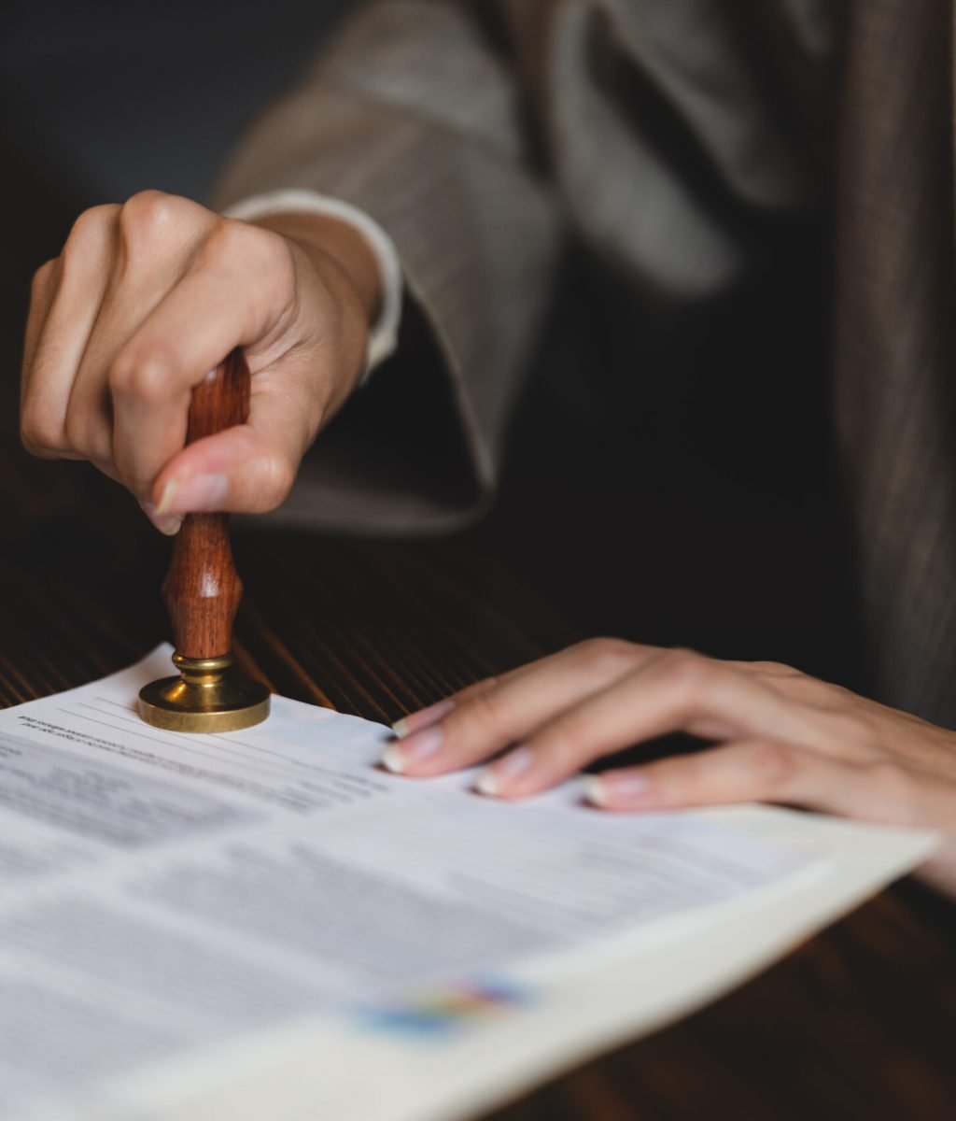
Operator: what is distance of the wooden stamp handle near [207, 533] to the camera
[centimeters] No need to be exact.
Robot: About 49 cm.
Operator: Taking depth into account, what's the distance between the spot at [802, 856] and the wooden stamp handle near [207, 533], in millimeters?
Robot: About 162 mm.
